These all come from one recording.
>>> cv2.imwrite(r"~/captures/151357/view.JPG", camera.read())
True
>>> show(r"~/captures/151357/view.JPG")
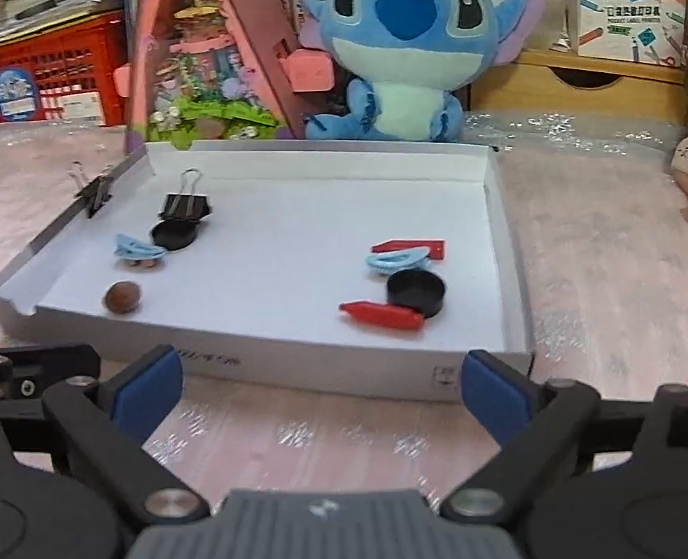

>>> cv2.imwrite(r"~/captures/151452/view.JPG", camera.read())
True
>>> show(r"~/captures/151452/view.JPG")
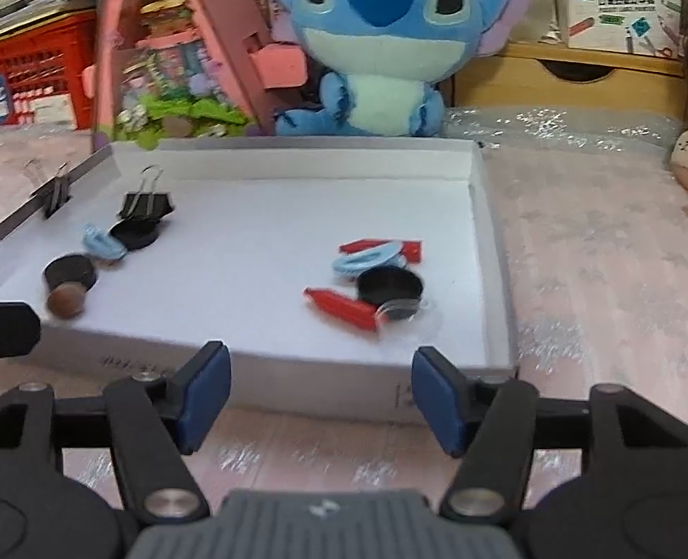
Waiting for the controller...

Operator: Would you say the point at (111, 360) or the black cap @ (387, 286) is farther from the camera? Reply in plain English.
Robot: The black cap @ (387, 286) is further away.
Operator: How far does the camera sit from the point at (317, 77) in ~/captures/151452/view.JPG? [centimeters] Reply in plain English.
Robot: Looks like 41.1 cm.
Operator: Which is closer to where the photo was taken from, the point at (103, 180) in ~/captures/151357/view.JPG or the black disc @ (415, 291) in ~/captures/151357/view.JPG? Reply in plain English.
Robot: The black disc @ (415, 291) in ~/captures/151357/view.JPG is closer to the camera.
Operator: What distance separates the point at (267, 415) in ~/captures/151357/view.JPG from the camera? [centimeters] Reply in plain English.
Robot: Depth: 23.6 cm.
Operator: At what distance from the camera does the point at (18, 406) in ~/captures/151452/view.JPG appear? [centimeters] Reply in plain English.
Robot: It's roughly 7.5 cm from the lens.
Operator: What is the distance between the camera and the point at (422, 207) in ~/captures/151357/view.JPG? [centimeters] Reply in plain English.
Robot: Roughly 37.8 cm.
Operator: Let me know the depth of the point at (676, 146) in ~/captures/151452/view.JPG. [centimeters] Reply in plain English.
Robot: Somewhere near 37.0 cm.
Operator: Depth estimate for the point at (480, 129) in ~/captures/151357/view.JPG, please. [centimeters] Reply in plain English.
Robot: 47.3 cm or so.
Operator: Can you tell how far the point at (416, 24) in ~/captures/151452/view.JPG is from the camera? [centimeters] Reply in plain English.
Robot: 33.2 cm.
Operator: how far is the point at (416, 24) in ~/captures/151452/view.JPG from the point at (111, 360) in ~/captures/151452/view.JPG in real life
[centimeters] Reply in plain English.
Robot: Around 29.1 cm.
